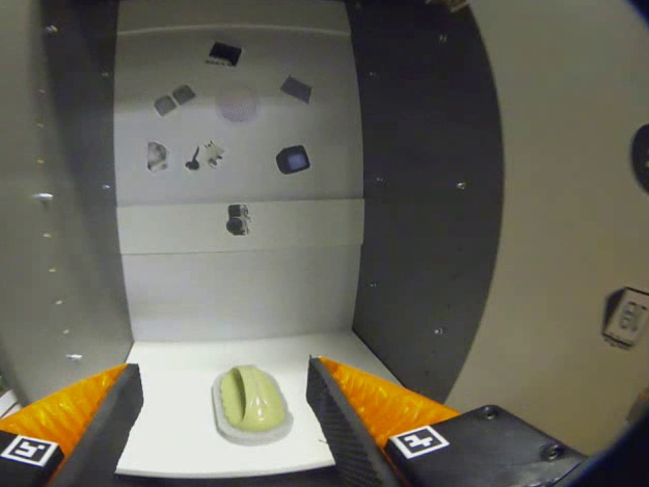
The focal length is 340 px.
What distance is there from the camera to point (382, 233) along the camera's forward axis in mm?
445

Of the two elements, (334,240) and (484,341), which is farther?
(334,240)

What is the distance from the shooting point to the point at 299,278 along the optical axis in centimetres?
48.8

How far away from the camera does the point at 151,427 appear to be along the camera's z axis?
0.269 metres

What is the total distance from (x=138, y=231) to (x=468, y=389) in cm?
44.8

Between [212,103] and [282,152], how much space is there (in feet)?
0.407

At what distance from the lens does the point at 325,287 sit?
0.504 metres

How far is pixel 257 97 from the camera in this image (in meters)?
0.423

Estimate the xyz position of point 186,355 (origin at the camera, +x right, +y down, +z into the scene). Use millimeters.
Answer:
(-180, 182, 420)

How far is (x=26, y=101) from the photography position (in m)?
0.153

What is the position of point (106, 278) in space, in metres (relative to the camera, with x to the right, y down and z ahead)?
(-0.250, 0.052, 0.337)

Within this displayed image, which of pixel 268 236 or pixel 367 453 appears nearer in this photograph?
pixel 367 453

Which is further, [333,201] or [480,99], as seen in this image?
[333,201]

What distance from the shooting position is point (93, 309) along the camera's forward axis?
291 mm

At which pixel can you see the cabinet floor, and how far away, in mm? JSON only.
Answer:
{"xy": [184, 441], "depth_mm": 260}

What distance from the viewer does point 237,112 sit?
41.8 centimetres

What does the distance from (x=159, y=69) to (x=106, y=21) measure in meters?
0.115
